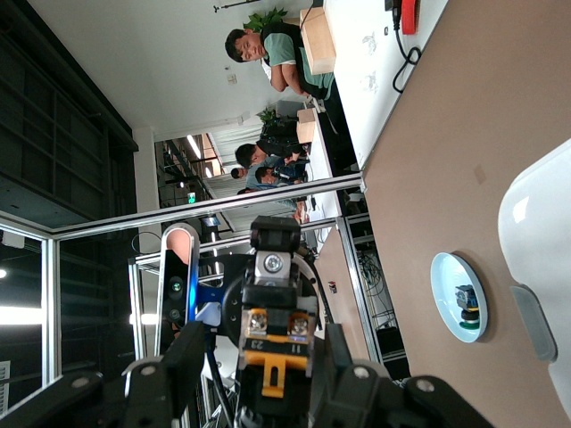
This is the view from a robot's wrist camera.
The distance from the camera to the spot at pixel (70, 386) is 10.4 centimetres.
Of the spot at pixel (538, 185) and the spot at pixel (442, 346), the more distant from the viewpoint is the spot at pixel (442, 346).
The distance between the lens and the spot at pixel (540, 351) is 29.7 centimetres.
